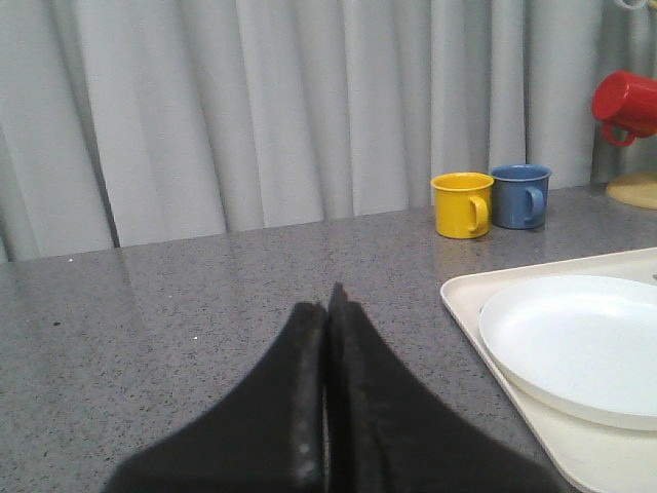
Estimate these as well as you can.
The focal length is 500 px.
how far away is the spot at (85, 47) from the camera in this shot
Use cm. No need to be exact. 65 cm
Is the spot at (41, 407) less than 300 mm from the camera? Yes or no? no
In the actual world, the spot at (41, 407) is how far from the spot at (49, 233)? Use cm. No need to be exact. 37 cm
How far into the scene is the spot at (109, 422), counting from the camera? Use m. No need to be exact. 0.38 m
